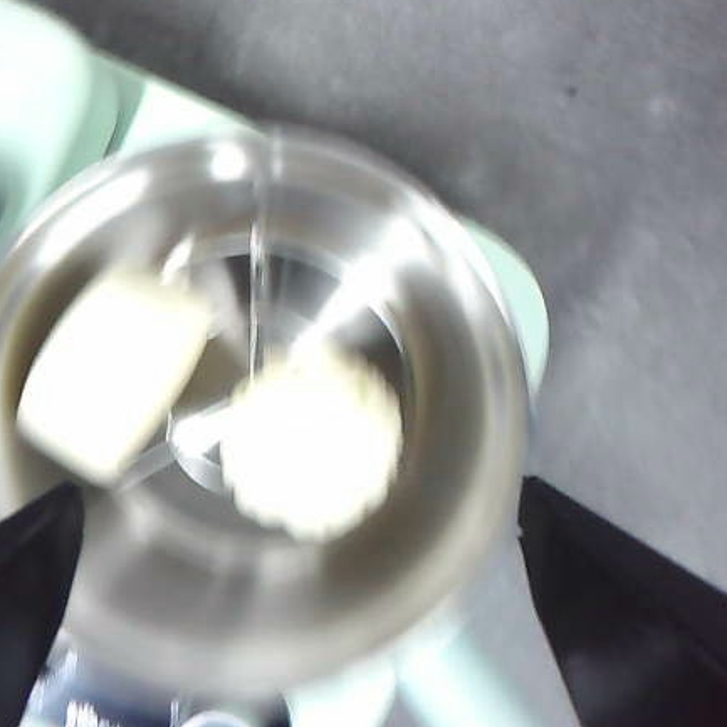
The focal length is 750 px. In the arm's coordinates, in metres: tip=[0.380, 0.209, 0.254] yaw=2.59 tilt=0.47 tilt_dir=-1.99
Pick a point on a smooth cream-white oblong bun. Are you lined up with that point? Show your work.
Smooth cream-white oblong bun: at (113, 366)
Where the gripper would land: (323, 458)
Gap right in the picture ≈ -0.060 m
Gap up in the picture ≈ 0.025 m
Picture right, in the arm's axes = (cos(yaw), sin(yaw)) = (cos(2.59), sin(2.59)) = (-0.852, 0.524)
Picture up, in the arm's axes = (-sin(yaw), cos(yaw)) = (-0.524, -0.852)
Move = gap right × picture right + gap up × picture up = -0.060 × (-0.852, 0.524) + 0.025 × (-0.524, -0.852) = (0.038, -0.053) m
Goal = tip + move = (0.380, 0.209) + (0.038, -0.053) = (0.418, 0.156) m
Distance to move = √(0.038² + (-0.053)²) = 0.065 m
Lined up (within 0.02 m)? 0.065 ≥ 0.02, so no
